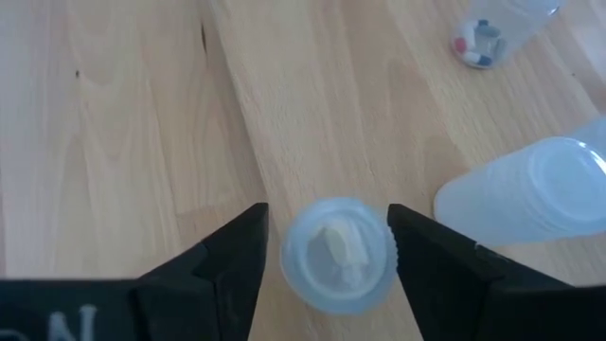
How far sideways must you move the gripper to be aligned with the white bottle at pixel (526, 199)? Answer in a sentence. The lateral offset of the white bottle at pixel (526, 199) from the gripper fingertips is 6.3 centimetres right.
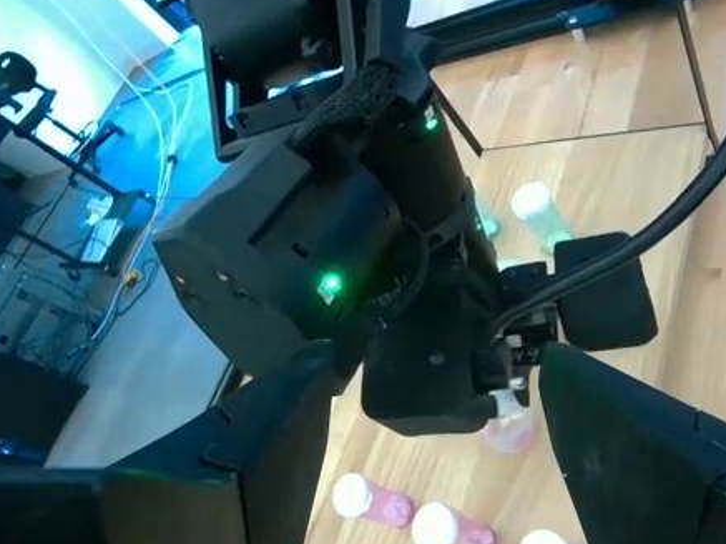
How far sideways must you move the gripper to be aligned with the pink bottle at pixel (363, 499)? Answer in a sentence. The lateral offset of the pink bottle at pixel (363, 499) from the gripper fingertips is 2.7 centimetres left.
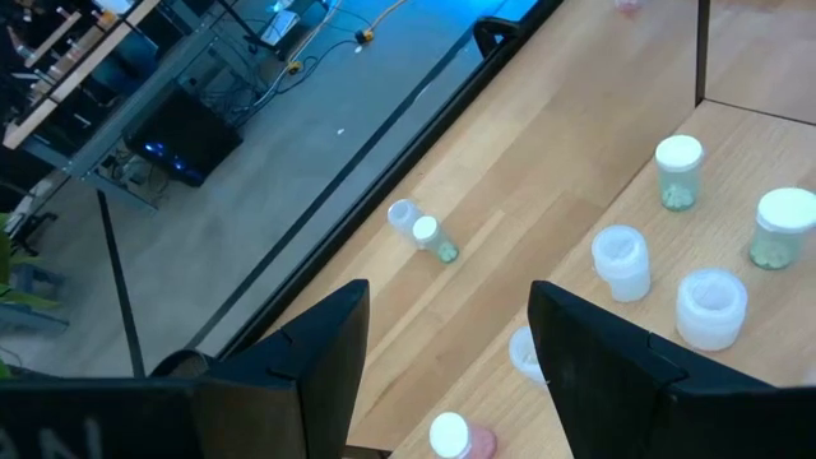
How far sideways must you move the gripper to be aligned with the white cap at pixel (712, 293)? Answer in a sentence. The lateral offset of the white cap at pixel (712, 293) from the gripper fingertips is 15.8 centimetres right.
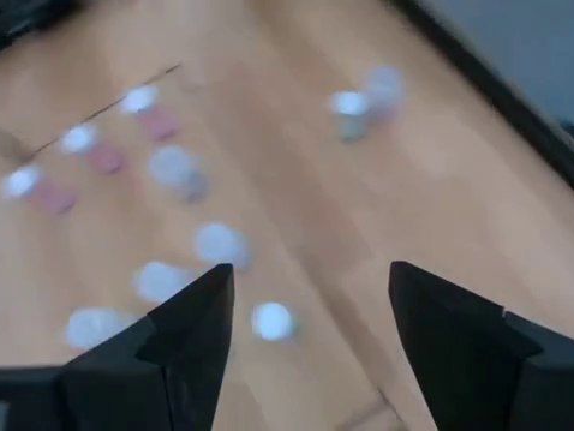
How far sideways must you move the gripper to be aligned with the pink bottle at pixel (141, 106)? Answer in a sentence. The lateral offset of the pink bottle at pixel (141, 106) from the gripper fingertips is 13.9 centimetres left.
